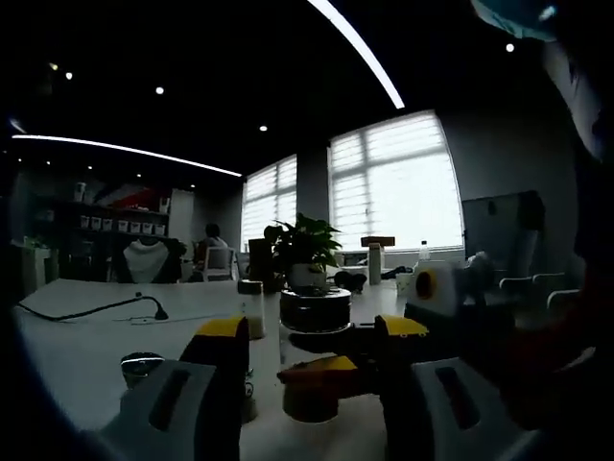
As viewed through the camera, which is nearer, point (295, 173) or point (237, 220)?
point (295, 173)

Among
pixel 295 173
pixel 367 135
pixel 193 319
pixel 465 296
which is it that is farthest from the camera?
pixel 295 173

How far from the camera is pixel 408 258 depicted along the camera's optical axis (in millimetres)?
2069

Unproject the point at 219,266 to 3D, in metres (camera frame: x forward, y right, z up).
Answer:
(2.384, -1.229, -0.477)

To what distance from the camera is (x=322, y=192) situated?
2.89m

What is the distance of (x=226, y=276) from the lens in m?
2.46

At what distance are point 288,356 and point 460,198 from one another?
2.26 m

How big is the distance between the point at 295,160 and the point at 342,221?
144.7 centimetres

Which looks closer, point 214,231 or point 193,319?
point 193,319

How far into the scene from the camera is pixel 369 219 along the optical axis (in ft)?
8.04

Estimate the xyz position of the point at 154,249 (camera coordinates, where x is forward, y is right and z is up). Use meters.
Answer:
(0.892, -0.915, -0.112)

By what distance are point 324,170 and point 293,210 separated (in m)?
0.86

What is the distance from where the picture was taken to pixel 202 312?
0.48m

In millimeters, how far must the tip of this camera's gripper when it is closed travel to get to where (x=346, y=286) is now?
742

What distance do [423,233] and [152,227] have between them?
16.889 feet

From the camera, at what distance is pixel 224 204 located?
4815 millimetres

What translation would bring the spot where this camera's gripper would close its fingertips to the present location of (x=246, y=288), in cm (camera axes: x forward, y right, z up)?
(24.0, -12.9, -6.3)

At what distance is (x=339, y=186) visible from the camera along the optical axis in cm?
279.1

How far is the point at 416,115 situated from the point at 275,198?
2722 mm

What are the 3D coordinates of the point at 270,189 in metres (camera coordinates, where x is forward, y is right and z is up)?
(3.765, -0.844, 0.768)

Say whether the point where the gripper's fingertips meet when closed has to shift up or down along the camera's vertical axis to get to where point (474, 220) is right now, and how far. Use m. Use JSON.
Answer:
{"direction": "up", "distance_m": 0.136}

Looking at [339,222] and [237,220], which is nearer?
[339,222]

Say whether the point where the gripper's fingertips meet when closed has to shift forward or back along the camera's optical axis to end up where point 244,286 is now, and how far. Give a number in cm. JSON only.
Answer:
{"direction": "forward", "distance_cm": 24.1}

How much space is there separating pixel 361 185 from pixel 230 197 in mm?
3368

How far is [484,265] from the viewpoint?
11.9 centimetres

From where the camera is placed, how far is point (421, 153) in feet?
6.75

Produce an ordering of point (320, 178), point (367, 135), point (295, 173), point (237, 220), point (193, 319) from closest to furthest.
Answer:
1. point (193, 319)
2. point (367, 135)
3. point (320, 178)
4. point (295, 173)
5. point (237, 220)
